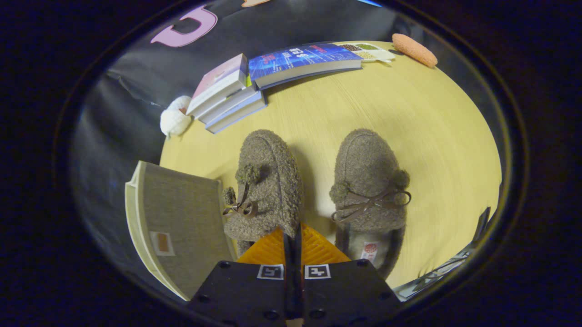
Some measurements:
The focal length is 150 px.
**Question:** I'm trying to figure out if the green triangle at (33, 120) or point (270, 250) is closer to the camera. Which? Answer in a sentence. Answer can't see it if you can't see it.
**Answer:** can't see it

**Question:** The storage box at (181, 222) and point (286, 180): which of them is farther from the lens? Answer in a sentence. Answer can't see it if you can't see it.
**Answer:** It would be the storage box at (181, 222).

